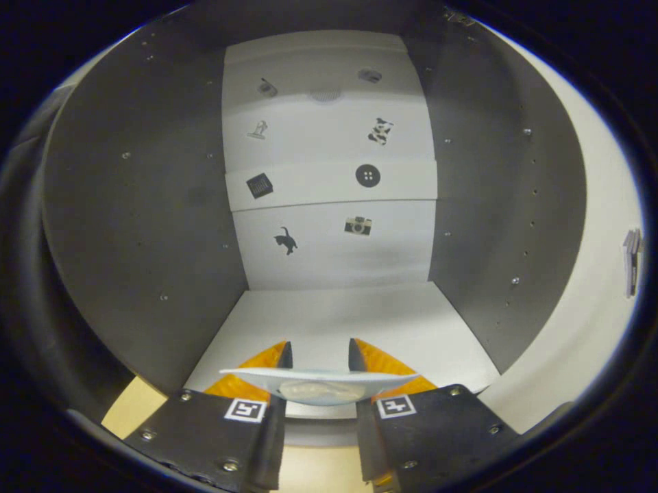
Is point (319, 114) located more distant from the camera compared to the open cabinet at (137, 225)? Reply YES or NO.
YES
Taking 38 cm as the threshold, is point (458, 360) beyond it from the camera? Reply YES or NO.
NO
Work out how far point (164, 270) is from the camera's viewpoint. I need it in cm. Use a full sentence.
The camera sees point (164, 270) at a depth of 18.1 cm.
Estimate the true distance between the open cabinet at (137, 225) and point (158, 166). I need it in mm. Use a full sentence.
The vector from the open cabinet at (137, 225) to point (158, 166) has a length of 79 mm.
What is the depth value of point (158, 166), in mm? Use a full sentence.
Looking through the camera, point (158, 166) is about 172 mm away.
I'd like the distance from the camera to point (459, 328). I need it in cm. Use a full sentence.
Looking through the camera, point (459, 328) is about 23.3 cm away.
